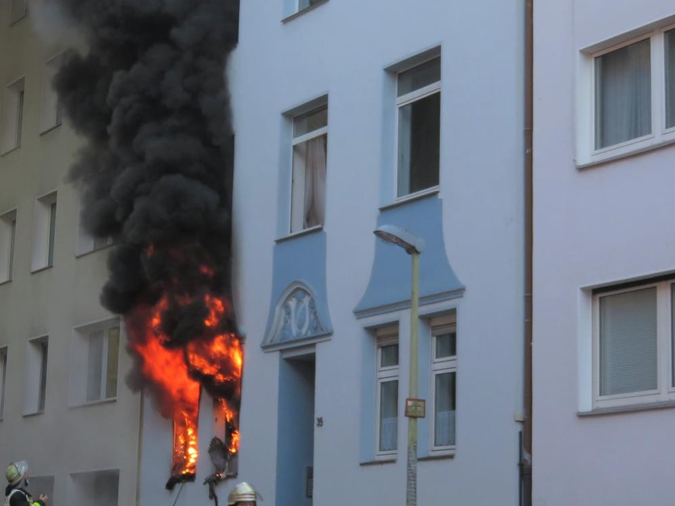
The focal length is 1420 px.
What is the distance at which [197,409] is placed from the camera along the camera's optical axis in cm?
2081

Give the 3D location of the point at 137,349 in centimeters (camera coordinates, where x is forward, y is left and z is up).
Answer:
(2178, 309, -150)

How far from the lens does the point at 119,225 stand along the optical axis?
22.0m

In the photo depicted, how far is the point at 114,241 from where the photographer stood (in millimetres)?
22597

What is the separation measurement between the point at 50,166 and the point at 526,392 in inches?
528

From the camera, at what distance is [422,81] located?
1788 centimetres

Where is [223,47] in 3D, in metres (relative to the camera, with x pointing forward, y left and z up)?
(21.63, 1.74, 3.14)

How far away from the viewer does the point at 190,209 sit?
20309mm

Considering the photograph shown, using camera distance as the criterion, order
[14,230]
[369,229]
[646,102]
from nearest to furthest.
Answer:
[646,102]
[369,229]
[14,230]

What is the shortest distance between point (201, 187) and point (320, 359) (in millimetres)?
3621

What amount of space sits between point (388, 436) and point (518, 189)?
11.8ft

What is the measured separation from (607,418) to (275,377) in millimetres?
6016

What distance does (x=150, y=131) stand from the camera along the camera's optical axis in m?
21.0

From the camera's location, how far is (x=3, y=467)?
85.3ft

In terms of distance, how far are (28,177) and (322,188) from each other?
947 cm

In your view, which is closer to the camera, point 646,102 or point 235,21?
point 646,102

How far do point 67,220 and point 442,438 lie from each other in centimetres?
1077

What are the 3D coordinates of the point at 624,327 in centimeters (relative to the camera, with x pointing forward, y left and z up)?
(1458, -291, -76)

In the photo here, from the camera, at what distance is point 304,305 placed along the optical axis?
1881cm

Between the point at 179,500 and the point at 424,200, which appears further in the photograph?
the point at 179,500

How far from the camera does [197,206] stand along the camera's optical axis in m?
20.3

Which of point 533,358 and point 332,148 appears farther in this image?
point 332,148

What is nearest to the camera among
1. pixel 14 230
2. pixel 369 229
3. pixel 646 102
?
pixel 646 102
